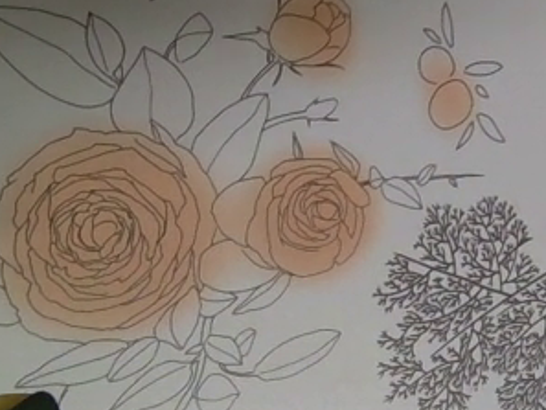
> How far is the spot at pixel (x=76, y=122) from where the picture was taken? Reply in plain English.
That's 5 inches.
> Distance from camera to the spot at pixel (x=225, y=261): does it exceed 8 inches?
No.
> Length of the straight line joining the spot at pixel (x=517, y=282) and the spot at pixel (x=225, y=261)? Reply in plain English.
About 3 inches apart.
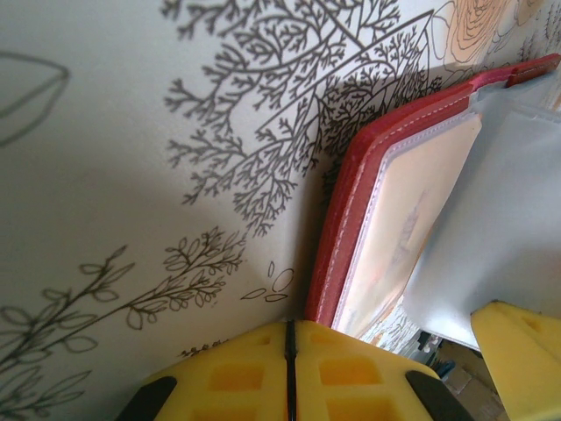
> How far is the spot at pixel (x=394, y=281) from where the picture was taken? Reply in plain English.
That's 5 inches.
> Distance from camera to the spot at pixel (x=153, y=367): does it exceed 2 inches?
Yes.
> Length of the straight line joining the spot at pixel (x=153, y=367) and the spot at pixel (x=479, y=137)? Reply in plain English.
About 5 inches apart.
